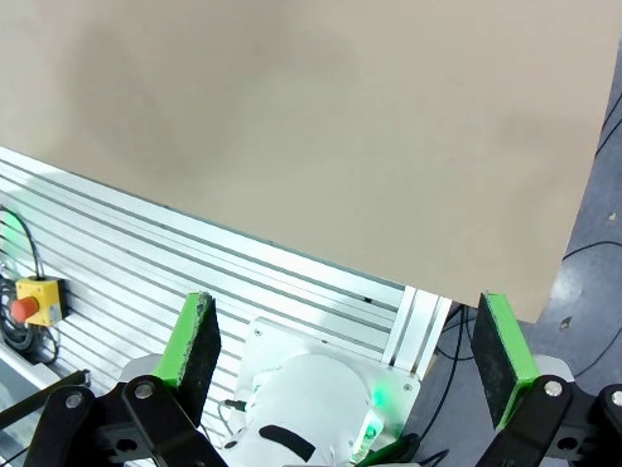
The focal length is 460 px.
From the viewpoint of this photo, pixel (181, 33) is 43.0cm away.
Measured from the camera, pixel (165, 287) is 66.0cm away.
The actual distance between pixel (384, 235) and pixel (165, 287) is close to 39.1cm.
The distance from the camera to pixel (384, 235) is 40.1cm.
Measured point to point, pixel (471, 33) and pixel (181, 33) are 28.7cm apart.
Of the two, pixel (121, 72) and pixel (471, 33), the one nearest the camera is pixel (471, 33).
